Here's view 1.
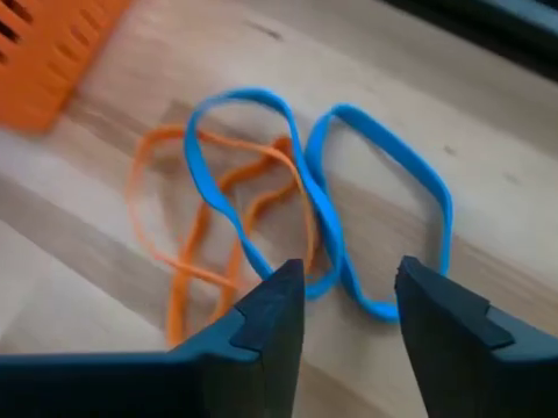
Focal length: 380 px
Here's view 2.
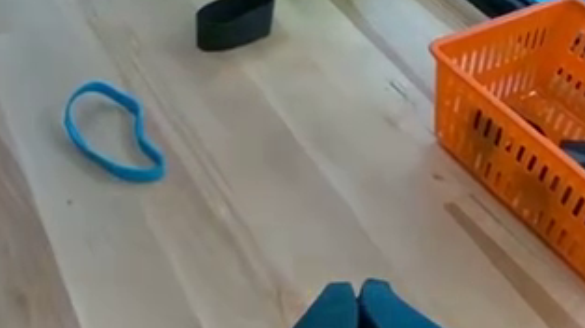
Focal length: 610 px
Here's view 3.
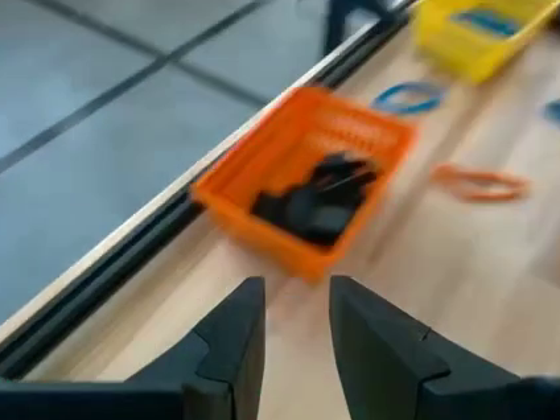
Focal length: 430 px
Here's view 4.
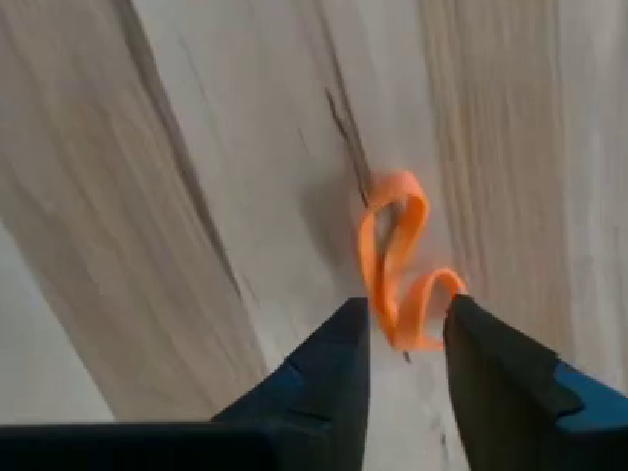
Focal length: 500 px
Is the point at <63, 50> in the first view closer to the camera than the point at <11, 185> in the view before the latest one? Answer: yes
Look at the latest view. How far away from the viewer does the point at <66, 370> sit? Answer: about 13.3 centimetres
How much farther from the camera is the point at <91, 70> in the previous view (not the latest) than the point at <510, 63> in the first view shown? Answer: 191.5 centimetres
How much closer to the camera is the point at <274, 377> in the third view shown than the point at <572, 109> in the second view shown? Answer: 8.4 centimetres
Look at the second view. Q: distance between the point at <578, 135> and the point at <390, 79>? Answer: about 11.3 centimetres
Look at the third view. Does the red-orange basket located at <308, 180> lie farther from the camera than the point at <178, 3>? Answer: no
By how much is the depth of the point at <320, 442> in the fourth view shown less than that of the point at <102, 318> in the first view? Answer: 8.9 centimetres
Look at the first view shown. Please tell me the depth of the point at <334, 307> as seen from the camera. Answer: about 12.2 centimetres
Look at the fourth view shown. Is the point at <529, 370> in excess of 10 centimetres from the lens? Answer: no
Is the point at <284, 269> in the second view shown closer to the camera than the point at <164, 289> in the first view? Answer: no
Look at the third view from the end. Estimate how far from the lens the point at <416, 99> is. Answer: about 36.0 centimetres
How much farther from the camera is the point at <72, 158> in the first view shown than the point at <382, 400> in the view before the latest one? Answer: 7.7 centimetres
